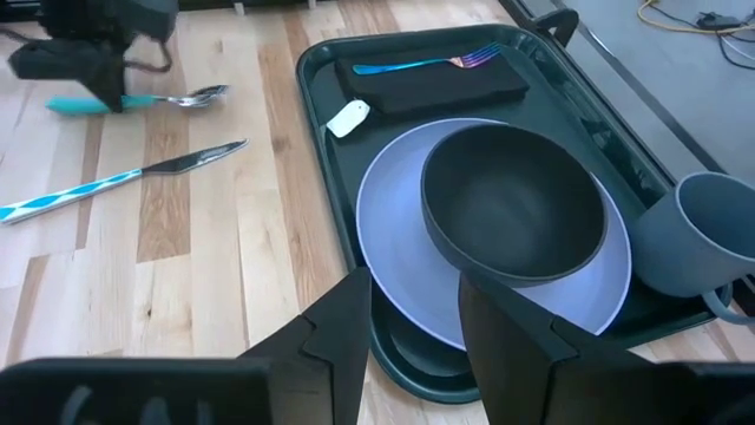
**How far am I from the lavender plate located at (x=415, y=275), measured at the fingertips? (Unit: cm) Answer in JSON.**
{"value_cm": 24.2}

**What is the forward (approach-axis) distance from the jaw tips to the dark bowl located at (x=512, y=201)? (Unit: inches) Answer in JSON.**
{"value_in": 9.9}

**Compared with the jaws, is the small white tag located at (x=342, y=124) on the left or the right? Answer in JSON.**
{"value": "left"}

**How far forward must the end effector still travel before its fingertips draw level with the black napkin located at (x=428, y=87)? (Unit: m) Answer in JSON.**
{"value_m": 0.420}

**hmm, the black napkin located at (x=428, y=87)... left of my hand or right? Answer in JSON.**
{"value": "right"}

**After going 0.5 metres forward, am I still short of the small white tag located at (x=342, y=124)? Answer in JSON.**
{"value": false}

